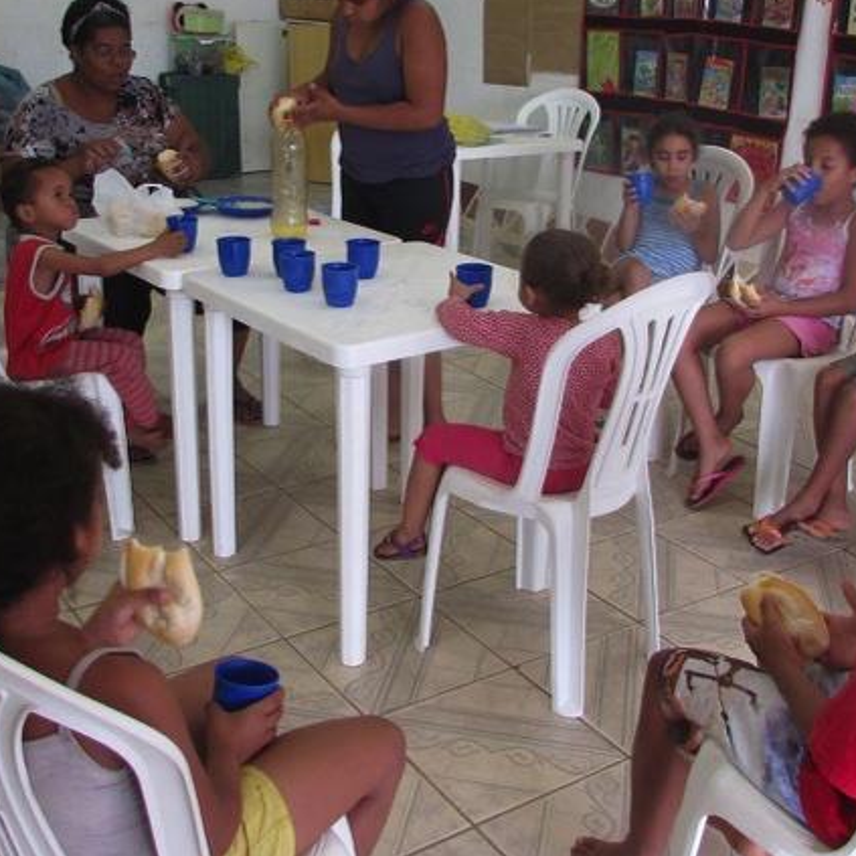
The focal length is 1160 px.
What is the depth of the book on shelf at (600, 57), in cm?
511.7
